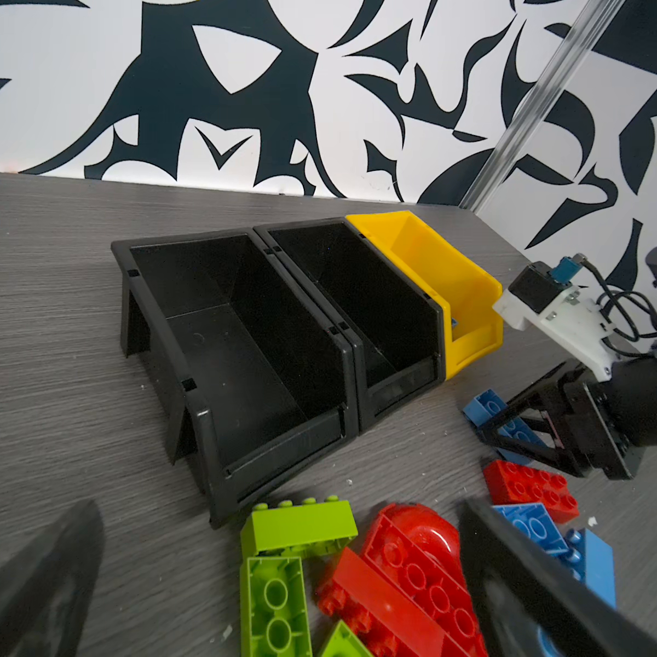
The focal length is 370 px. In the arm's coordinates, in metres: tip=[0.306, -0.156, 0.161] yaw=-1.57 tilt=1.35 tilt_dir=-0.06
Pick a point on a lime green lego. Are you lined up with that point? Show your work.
Lime green lego: pixel (275, 623)
Spot straight below the gripper: (192, 655)
Gap right in the picture: about 0.038 m
Gap up in the picture: about 0.010 m
Picture right, in the arm's axes = (cos(yaw), sin(yaw)) = (cos(-1.57), sin(-1.57)) = (0.001, -1.000)
Picture up, in the arm's axes = (-sin(yaw), cos(yaw)) = (1.000, 0.001)
Move = gap right * picture right + gap up * picture up = 0.038 * (0.001, -1.000) + 0.010 * (1.000, 0.001) = (0.010, -0.038) m
New position = tip + move = (0.306, -0.156) + (0.010, -0.038) = (0.316, -0.194) m
Distance to move = sqrt(0.010^2 + (-0.038)^2) = 0.039 m
Lined up (within 0.02 m)? 0.039 >= 0.02, so no
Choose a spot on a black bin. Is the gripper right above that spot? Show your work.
Black bin: pixel (246, 352)
Spot straight below the gripper: (192, 655)
Gap right in the picture: about 0.015 m
Gap up in the picture: about 0.197 m
Picture right, in the arm's axes = (cos(yaw), sin(yaw)) = (cos(-1.57), sin(-1.57)) = (0.001, -1.000)
Picture up, in the arm's axes = (-sin(yaw), cos(yaw)) = (1.000, 0.001)
Move = gap right * picture right + gap up * picture up = 0.015 * (0.001, -1.000) + 0.197 * (1.000, 0.001) = (0.197, -0.015) m
New position = tip + move = (0.306, -0.156) + (0.197, -0.015) = (0.503, -0.171) m
Distance to move = sqrt(0.197^2 + (-0.015)^2) = 0.198 m
Lined up (within 0.02 m)? 0.198 >= 0.02, so no
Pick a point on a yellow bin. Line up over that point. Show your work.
Yellow bin: pixel (457, 283)
Spot straight below the gripper: (192, 655)
Gap right in the picture: about 0.249 m
Gap up in the picture: about 0.311 m
Picture right, in the arm's axes = (cos(yaw), sin(yaw)) = (cos(-1.57), sin(-1.57)) = (0.001, -1.000)
Picture up, in the arm's axes = (-sin(yaw), cos(yaw)) = (1.000, 0.001)
Move = gap right * picture right + gap up * picture up = 0.249 * (0.001, -1.000) + 0.311 * (1.000, 0.001) = (0.311, -0.249) m
New position = tip + move = (0.306, -0.156) + (0.311, -0.249) = (0.617, -0.405) m
Distance to move = sqrt(0.311^2 + (-0.249)^2) = 0.398 m
Lined up before moving (within 0.02 m)? 0.398 >= 0.02, so no
